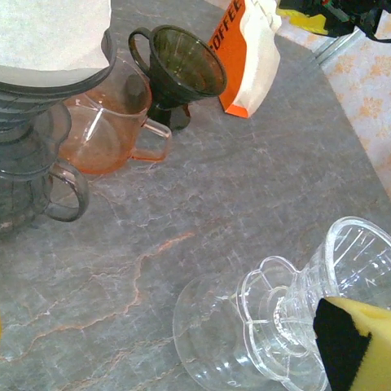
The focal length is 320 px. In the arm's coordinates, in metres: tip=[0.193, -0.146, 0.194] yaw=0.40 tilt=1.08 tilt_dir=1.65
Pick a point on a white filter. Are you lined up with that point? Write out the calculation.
White filter: pixel (17, 32)
Where the gripper would land, going straight down: (31, 357)
Gap right in the image: about -0.059 m
Gap up in the image: about 0.098 m
Image right, in the arm's axes = (cos(yaw), sin(yaw)) = (cos(0.40), sin(0.40)) = (0.921, 0.389)
Image up, in the arm's axes = (-sin(yaw), cos(yaw)) = (-0.389, 0.921)
Move = gap right * image right + gap up * image up = -0.059 * (0.921, 0.389) + 0.098 * (-0.389, 0.921) = (-0.092, 0.067) m
Target = tip + move = (0.193, -0.146) + (-0.092, 0.067) = (0.101, -0.079) m
Length of the move = sqrt((-0.092)^2 + 0.067^2) = 0.114 m
Lined up (within 0.02 m)? 0.114 >= 0.02, so no
